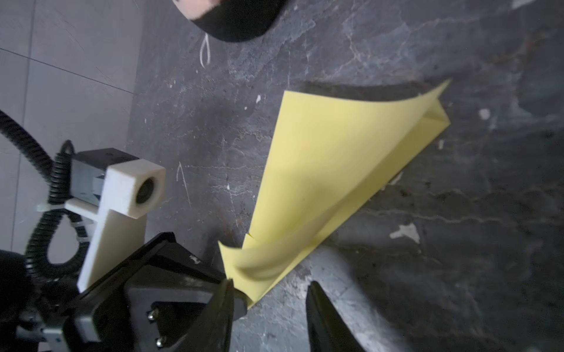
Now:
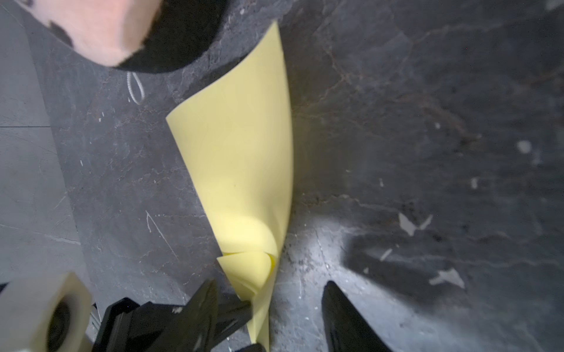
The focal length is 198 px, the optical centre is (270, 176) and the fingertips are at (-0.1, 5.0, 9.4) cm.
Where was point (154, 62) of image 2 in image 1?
[223, 21]
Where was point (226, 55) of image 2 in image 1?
[275, 39]
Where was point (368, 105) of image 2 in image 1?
[369, 77]
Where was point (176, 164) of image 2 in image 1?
[214, 123]
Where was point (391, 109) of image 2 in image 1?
[386, 81]
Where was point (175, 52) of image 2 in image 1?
[240, 20]
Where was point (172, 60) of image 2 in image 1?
[236, 27]
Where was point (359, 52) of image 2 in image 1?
[371, 37]
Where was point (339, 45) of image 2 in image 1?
[358, 32]
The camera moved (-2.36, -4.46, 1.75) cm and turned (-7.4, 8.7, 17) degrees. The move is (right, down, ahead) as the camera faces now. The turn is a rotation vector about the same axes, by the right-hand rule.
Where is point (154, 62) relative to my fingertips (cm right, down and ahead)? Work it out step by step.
Same point in image 1: (223, 21)
Lens distortion: small, but non-square pixels can throw off triangulation
Depth ≈ 9.3 cm
Right of the camera ≈ -5.4 cm
Down from the camera ≈ -5.0 cm
Offset = (right, down, depth) - fingertips = (-5.4, -5.0, 9.3) - (-0.1, 5.0, 9.4) = (-5.3, -10.0, -0.1) cm
Is that point where the fingertips would close? no
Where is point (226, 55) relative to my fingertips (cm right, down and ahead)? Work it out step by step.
Same point in image 1: (275, 39)
Lens distortion: small
With the camera's turn undone = (275, 39) rotated by (7.4, -8.7, -17) degrees = (194, 3)
Shift in y = 3 - 55 = -52 px
Pixels from centre = 3 - 176 = -173 px
Depth = (focal length · move down - pixels from centre · move ahead) / shift = (198 · (-4.46) - (-173) · 1.75) / (-52) = (-883.08 - (-302.75)) / (-52) = -580.33 / (-52) = 11.2 cm
Right of the camera ≈ -2.5 cm
Down from the camera ≈ -6.4 cm
Offset = (right, down, depth) - fingertips = (-2.5, -6.4, 11.2) - (-0.1, 5.0, 9.4) = (-2.4, -11.4, 1.8) cm
Is that point where the fingertips would close? no
